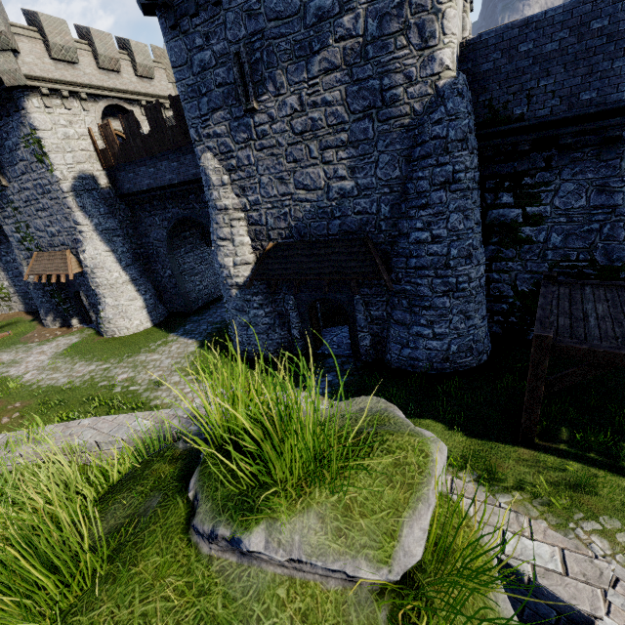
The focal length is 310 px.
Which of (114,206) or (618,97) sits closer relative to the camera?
(618,97)

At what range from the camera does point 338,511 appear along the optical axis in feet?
6.37

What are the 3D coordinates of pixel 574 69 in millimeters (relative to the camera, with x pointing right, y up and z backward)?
(6870, 6358, -8188)

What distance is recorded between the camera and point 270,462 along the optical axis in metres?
2.14

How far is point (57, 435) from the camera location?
4.42 meters

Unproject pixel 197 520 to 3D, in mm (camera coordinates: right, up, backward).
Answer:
(-772, -1402, -2102)

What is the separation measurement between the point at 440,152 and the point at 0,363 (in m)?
27.0

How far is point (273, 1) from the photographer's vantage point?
9.47 meters

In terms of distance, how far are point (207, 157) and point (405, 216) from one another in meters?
8.30

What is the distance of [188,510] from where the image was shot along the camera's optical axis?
89.8 inches

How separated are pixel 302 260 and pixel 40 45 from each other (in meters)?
18.1

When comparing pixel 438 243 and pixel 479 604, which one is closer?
pixel 479 604

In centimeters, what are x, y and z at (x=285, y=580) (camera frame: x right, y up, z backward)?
(-16, -160, -187)

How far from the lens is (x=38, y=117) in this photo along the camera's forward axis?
16.4m

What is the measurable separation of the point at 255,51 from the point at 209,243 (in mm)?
15387

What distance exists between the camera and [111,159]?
60.6ft

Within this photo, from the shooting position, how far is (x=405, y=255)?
10602 millimetres

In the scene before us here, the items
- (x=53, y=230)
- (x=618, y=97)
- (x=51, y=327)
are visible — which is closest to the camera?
(x=618, y=97)

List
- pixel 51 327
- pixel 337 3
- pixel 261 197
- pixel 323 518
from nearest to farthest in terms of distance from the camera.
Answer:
pixel 323 518 < pixel 337 3 < pixel 261 197 < pixel 51 327

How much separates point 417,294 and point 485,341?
10.2 ft

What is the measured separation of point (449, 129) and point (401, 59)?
7.81 feet

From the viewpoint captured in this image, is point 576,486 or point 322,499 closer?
point 322,499

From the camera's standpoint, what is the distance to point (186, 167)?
1683cm
